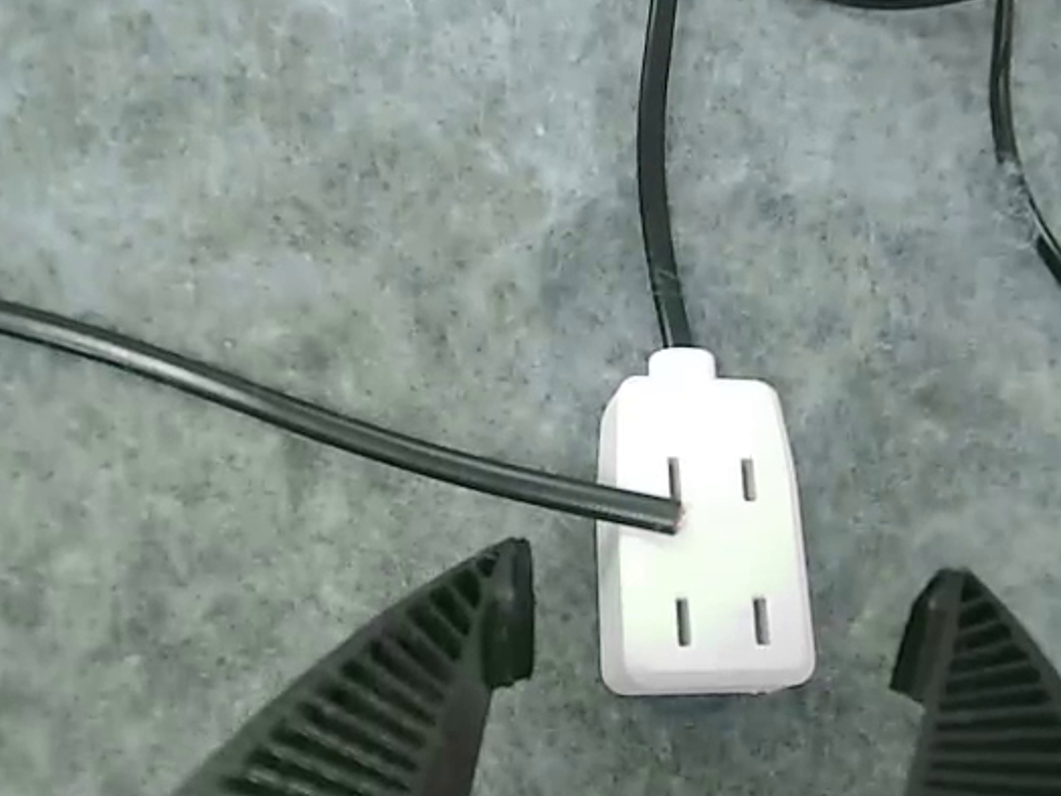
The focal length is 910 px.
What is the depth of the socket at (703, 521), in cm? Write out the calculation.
Actual size ≈ 5.6 cm
Edge pixels: (697, 349), (709, 692)
Size in pixels = √((709 - 697)² + (692 - 349)²) = 343 px
Distance = focal length × actual size / size in pixels = 910 × 5.6 / 343 = 14.9 cm
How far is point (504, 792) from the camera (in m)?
0.14
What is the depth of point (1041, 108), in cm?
19.5
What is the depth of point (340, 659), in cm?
10.0
